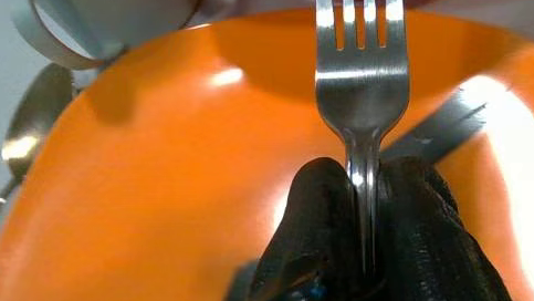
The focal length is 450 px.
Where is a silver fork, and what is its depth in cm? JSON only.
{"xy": [360, 81], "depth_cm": 11.3}
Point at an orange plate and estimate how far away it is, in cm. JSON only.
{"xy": [156, 186], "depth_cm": 17.8}
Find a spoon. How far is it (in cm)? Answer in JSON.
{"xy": [45, 97], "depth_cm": 22.5}
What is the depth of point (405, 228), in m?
0.070
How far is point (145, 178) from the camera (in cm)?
18.2
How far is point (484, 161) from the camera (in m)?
0.138
